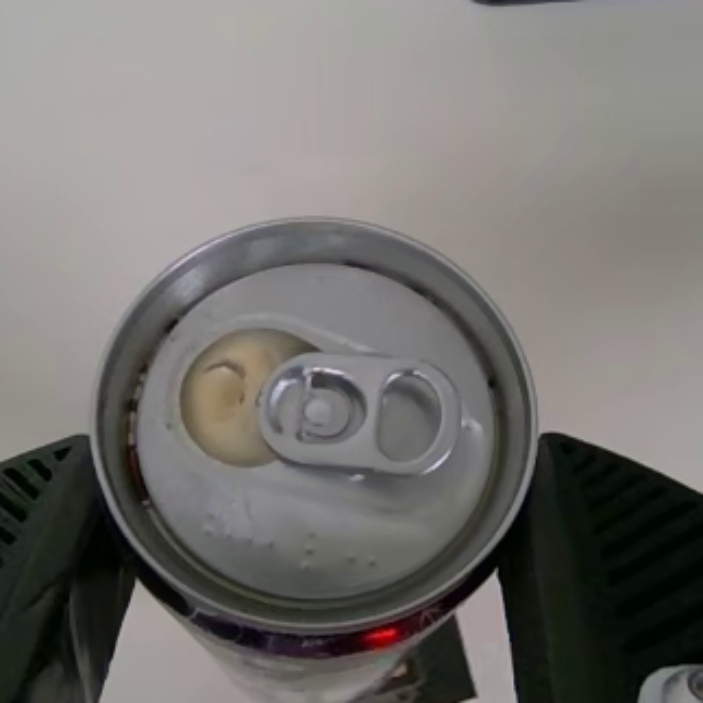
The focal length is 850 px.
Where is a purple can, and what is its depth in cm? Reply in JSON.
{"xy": [316, 451], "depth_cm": 10.5}
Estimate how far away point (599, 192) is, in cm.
40.3
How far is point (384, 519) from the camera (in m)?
0.107
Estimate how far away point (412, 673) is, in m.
0.316
